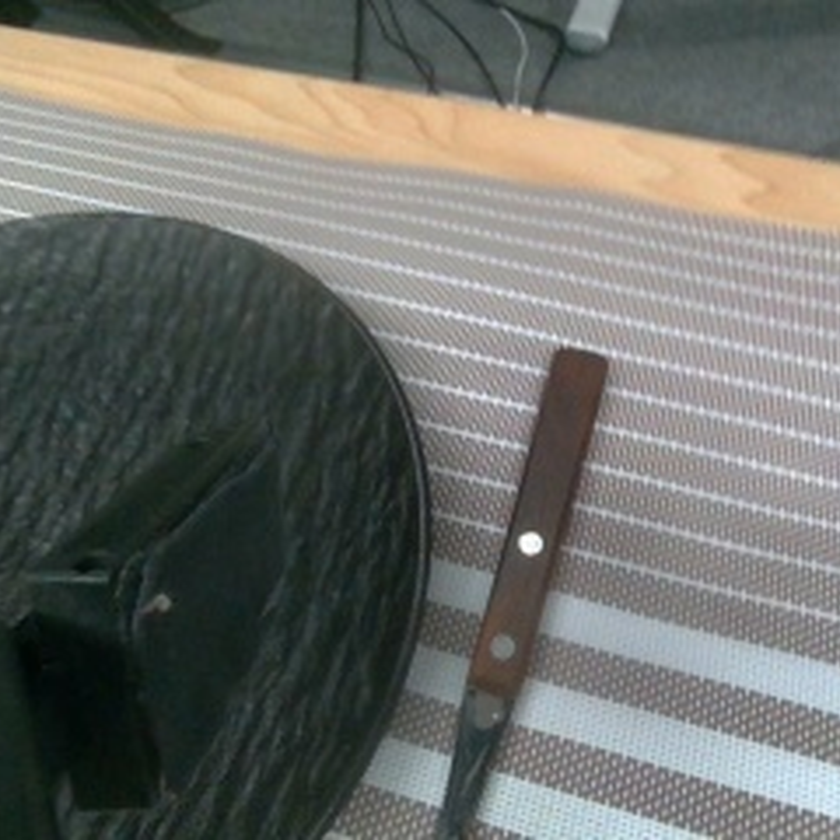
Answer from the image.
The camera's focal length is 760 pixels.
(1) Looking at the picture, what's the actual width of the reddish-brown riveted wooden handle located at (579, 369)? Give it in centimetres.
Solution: The reddish-brown riveted wooden handle located at (579, 369): about 1.5 cm.
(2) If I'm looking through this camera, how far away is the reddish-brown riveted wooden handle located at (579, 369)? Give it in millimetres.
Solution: Somewhere near 219 mm.
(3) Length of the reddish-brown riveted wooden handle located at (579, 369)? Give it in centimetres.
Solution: It measures roughly 9.6 cm.
